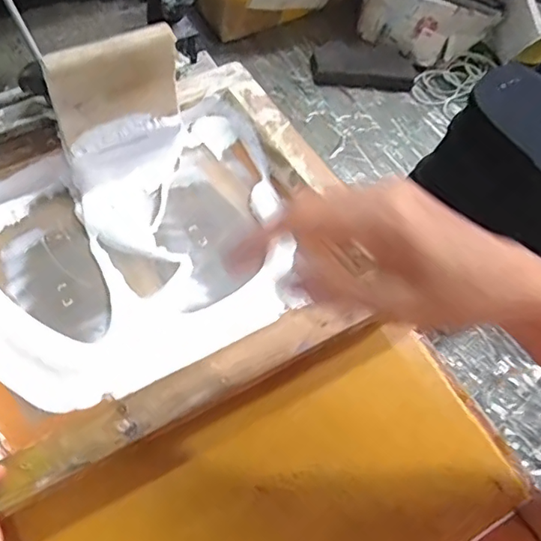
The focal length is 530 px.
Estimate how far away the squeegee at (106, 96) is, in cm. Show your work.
Edge pixels: (52, 108), (176, 73)
Physical span ≈ 10.0 cm
Apparent span = √((176 - 52)² + (108 - 73)²) = 129 px
Depth = focal length · physical span / apparent span = 530 · 10.0 / 129 = 41.1 cm
